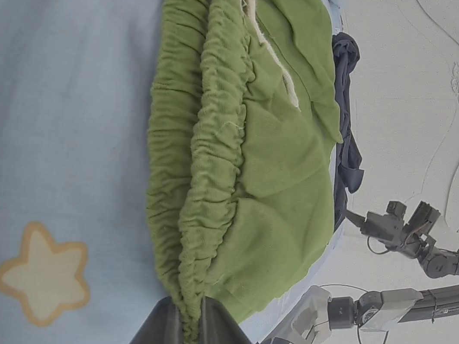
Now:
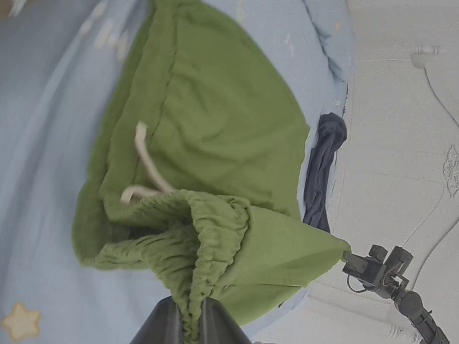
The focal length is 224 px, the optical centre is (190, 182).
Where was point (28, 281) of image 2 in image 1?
[54, 164]
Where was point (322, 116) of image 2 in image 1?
[333, 36]
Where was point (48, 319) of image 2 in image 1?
[105, 261]
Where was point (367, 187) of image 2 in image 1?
[381, 113]
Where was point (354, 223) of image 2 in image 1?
[375, 151]
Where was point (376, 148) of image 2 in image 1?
[381, 74]
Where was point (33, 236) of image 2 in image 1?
[65, 59]
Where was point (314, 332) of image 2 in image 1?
[359, 269]
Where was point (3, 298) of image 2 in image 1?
out of view
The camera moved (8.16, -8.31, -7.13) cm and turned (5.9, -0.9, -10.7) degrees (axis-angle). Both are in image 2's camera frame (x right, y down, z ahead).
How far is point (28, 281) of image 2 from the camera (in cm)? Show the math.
In image 1: (54, 164)
Lens distortion: too large to triangulate
Depth by eye ≈ 14.0 cm
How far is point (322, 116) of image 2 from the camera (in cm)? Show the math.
In image 1: (333, 36)
Lens distortion: too large to triangulate
Depth by eye ≈ 62.1 cm
